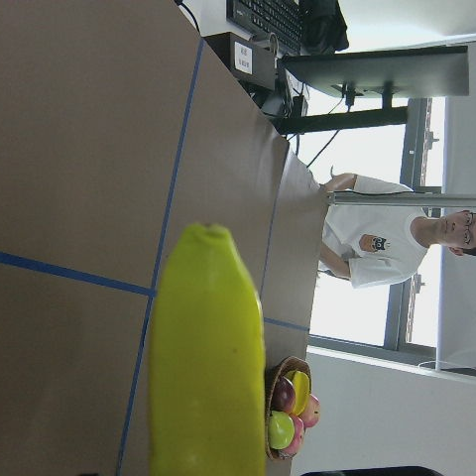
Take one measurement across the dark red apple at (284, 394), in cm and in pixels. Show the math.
Actual size ≈ 6.9 cm
Edge pixels: (279, 411), (289, 381)
Size in the image = sqrt((289 - 279)^2 + (411 - 381)^2) = 32 px
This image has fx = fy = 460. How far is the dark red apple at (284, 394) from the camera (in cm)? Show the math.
Distance = focal length * actual size / size in the image = 460 * 6.9 / 32 = 99.2 cm
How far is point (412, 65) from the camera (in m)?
0.889
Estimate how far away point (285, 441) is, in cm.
96.6
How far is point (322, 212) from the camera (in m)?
1.307
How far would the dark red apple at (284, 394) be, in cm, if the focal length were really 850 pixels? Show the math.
Distance = focal length * actual size / size in the image = 850 * 6.9 / 32 = 183.3 cm
